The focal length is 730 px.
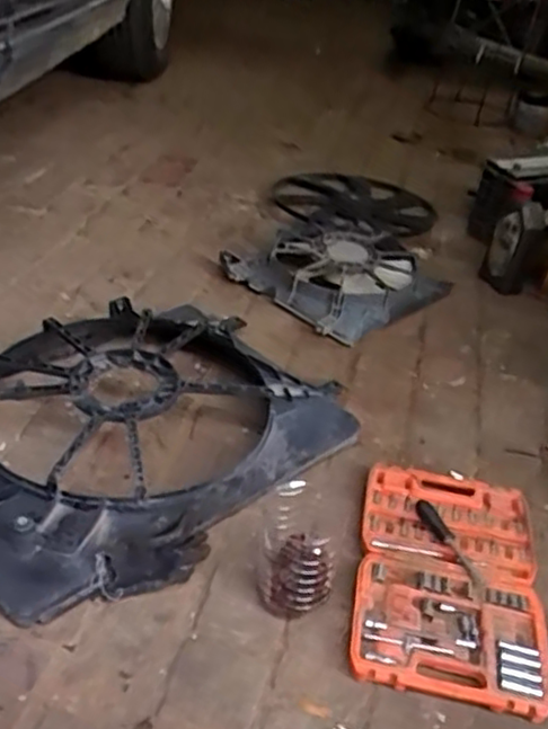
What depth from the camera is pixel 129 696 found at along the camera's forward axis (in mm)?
821

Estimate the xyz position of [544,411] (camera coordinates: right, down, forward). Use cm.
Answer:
(50.0, 8.9, 134.6)

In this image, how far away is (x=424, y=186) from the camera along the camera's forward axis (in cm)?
245.2

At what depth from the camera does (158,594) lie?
36.98 inches

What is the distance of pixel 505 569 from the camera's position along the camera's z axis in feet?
3.279

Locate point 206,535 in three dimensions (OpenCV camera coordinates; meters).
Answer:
(-0.096, 0.245, 1.020)

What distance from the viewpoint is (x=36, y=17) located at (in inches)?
65.87

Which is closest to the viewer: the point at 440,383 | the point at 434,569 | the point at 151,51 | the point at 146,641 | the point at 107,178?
the point at 146,641

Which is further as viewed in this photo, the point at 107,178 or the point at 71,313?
the point at 107,178

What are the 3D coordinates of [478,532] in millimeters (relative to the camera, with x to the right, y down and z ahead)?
(298, 245, 1044)

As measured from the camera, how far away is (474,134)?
2.592 metres

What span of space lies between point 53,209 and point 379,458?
1.126m

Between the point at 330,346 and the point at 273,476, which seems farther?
the point at 330,346

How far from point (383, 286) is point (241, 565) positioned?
780 millimetres

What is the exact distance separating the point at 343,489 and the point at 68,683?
49.8 centimetres

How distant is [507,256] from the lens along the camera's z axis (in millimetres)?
1701

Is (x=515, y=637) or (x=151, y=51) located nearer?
(x=515, y=637)

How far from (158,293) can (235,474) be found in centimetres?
67.3

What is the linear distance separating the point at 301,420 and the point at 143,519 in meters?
0.347

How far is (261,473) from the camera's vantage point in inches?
43.00

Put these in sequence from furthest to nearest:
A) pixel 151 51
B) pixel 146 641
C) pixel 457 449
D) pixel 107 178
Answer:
pixel 151 51, pixel 107 178, pixel 457 449, pixel 146 641

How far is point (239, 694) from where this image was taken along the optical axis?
82.5 cm

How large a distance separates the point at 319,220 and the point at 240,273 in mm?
369
